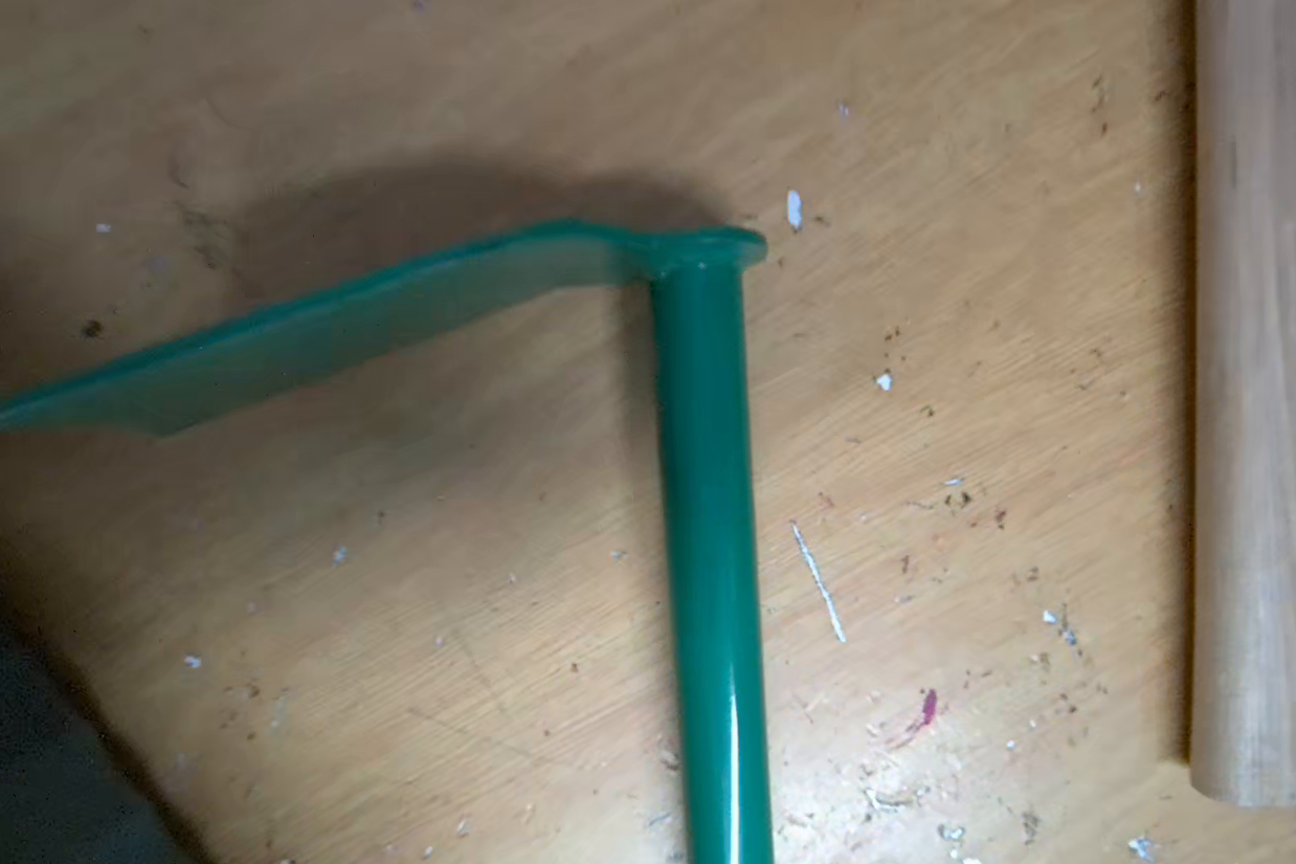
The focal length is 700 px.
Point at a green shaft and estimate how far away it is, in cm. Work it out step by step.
Pixel: (698, 296)
Opposite edges: (680, 712), (763, 708)
Span in the image = √((763 − 680)² + (712 − 708)²) = 83 px
Real span ≈ 1.9 cm
Depth = focal length × real span / span in the image = 700 × 1.9 / 83 = 16.0 cm
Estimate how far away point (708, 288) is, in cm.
14.8
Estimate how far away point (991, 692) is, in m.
0.183
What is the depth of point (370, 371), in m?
0.167
